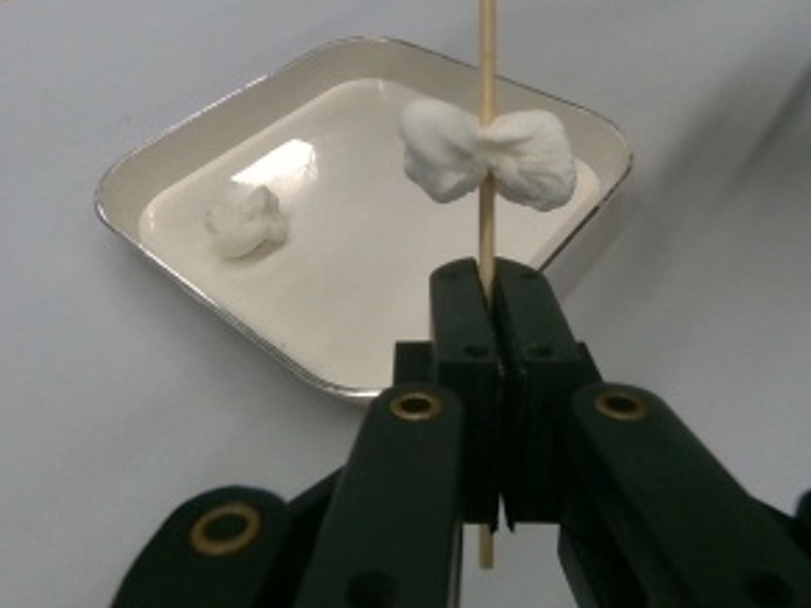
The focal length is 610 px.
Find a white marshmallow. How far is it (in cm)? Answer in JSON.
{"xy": [241, 221], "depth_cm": 20.2}
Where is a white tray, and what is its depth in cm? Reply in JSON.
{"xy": [324, 297], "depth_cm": 19.5}
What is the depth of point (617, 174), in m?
0.217
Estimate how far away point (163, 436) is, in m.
0.165
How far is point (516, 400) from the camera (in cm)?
7.9
